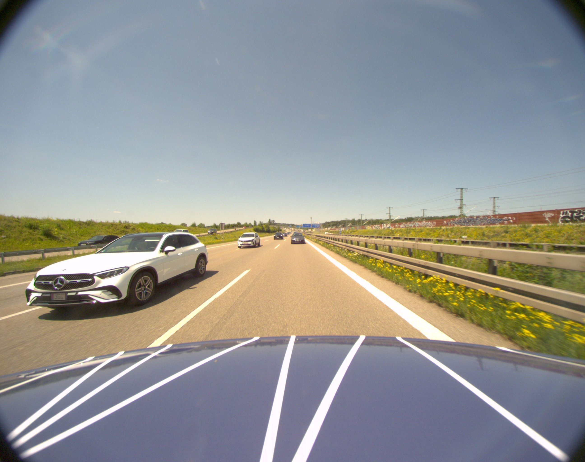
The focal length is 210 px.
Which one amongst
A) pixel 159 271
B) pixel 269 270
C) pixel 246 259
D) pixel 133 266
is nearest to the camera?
pixel 133 266

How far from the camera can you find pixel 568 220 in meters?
28.4

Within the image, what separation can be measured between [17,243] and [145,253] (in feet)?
94.9

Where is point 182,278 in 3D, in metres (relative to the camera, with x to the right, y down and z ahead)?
(-3.39, 1.37, 6.25)

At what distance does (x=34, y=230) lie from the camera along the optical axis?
25.0m

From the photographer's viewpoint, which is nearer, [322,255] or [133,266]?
[133,266]

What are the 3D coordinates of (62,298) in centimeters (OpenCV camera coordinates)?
(-442, 125, 393)

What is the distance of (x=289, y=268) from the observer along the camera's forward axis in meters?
9.42

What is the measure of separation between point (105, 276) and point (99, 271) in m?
0.30

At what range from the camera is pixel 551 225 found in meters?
29.0

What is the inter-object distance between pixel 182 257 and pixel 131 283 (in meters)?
2.03

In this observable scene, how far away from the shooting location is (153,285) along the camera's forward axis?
489cm

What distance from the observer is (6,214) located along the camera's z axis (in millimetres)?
24061

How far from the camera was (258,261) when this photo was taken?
1202 cm

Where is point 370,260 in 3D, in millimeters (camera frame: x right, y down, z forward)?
(3559, 1270, 9498)

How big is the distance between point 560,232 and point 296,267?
37669 mm

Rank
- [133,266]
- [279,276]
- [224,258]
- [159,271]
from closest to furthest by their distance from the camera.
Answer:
[133,266] < [159,271] < [279,276] < [224,258]

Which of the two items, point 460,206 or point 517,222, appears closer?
point 517,222

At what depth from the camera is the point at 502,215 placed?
37.4 meters

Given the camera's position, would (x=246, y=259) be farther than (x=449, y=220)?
No

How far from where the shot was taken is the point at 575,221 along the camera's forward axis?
27.1 m

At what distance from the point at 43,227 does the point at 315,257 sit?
3445 centimetres

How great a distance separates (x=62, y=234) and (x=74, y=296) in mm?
35840
